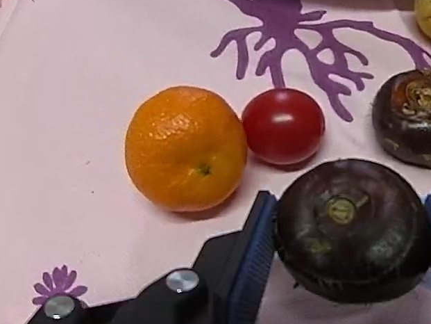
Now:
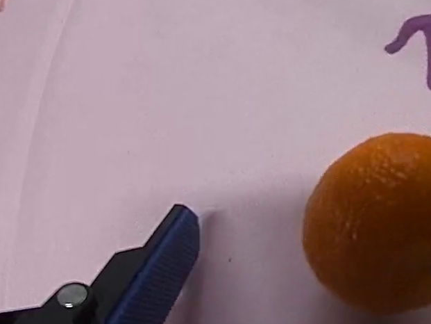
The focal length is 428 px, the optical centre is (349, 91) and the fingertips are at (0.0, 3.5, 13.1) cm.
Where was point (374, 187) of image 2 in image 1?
[156, 119]
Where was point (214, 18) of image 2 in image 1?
[100, 39]
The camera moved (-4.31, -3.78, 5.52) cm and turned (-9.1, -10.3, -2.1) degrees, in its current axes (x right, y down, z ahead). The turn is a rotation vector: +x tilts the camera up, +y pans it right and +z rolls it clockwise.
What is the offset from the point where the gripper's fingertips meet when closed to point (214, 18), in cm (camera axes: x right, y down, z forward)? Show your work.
Same point in image 1: (100, 39)
Lens distortion: too large to triangulate
Estimated depth ~ 16.3 cm
Right of the camera ~ -5.4 cm
Down from the camera ~ -2.9 cm
From the fingertips = (right, down, depth) - fingertips = (-5.4, -2.9, 16.3) - (0.0, 3.5, 13.1) = (-5.4, -6.4, 3.2) cm
Is that point where the fingertips would close? no
